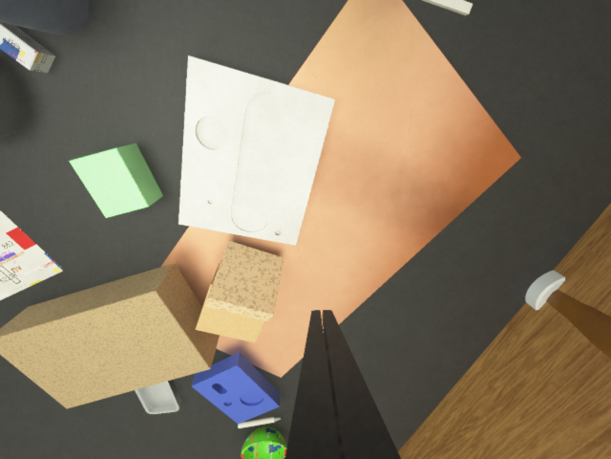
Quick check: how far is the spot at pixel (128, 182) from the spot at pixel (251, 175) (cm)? 13.0
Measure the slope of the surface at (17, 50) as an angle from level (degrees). 0
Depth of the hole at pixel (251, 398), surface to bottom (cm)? 0.5
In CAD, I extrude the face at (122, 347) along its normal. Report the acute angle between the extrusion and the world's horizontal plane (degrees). 90
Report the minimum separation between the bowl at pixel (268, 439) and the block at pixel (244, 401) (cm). 6.3
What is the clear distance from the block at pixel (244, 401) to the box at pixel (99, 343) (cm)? 5.2
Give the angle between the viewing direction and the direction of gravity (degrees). 26
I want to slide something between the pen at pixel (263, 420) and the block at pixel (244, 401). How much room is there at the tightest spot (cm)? 4.3
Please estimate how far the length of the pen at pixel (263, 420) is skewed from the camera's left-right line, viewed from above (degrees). 8
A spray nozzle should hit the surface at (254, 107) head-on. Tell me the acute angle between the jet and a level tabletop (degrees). 89
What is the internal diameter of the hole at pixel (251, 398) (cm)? 4.2
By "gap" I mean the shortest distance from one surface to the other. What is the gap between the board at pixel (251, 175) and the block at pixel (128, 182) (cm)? 2.5
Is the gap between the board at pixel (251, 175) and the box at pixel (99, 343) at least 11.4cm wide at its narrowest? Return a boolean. False
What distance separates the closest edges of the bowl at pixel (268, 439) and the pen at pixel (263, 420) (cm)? 1.4
